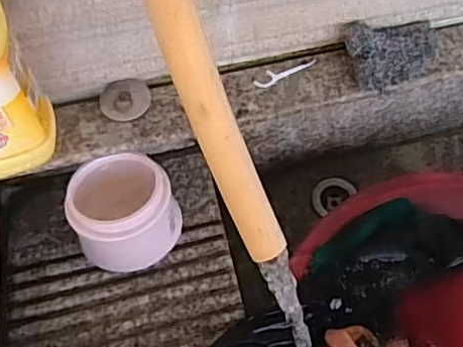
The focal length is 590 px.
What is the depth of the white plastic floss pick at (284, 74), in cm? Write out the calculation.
Endpoints: (256, 87), (315, 58)
True size ≈ 6.6 cm
Size in the image = √((315 - 256)² + (87 - 58)²) = 66 px
Depth = focal length · true size / size in the image = 590 · 6.6 / 66 = 59.0 cm
